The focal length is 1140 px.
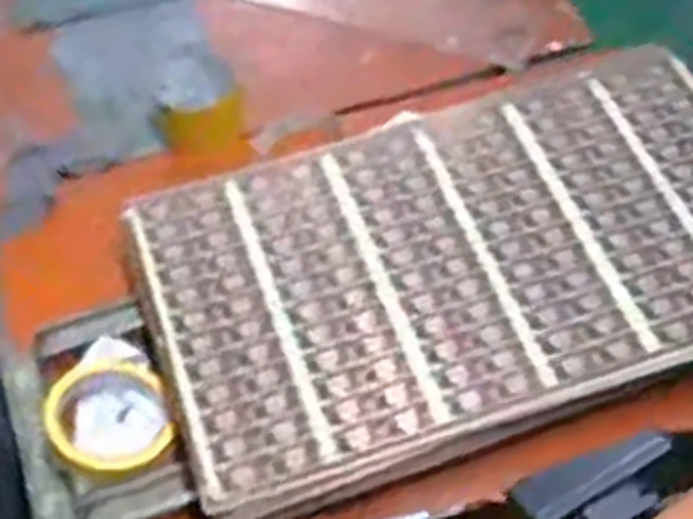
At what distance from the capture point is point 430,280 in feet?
2.976

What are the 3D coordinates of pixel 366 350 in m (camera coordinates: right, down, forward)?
(0.016, 0.069, 0.866)

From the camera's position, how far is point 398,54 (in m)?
1.225

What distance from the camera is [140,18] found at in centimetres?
127.6

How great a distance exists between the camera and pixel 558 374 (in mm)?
849

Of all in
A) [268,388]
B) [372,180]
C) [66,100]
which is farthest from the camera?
[66,100]

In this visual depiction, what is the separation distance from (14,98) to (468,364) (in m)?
0.571

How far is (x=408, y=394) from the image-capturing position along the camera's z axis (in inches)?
33.18

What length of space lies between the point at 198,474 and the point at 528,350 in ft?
0.851

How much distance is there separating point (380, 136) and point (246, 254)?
168mm

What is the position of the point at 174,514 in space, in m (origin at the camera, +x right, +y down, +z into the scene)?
(-0.126, 0.190, 0.866)

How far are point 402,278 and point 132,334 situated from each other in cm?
22.5

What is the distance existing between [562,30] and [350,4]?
9.09 inches

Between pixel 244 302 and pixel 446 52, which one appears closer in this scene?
pixel 244 302

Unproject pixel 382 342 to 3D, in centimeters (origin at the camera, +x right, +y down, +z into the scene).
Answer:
(2.8, 6.3, 87.2)

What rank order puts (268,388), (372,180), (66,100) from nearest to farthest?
1. (268,388)
2. (372,180)
3. (66,100)

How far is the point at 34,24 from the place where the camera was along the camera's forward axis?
1272 mm

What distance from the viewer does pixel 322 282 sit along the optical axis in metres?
0.915

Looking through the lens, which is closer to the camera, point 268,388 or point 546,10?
point 268,388

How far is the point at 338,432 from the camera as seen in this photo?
0.829 metres

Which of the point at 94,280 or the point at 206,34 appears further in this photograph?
the point at 206,34

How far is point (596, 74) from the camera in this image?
1042 millimetres
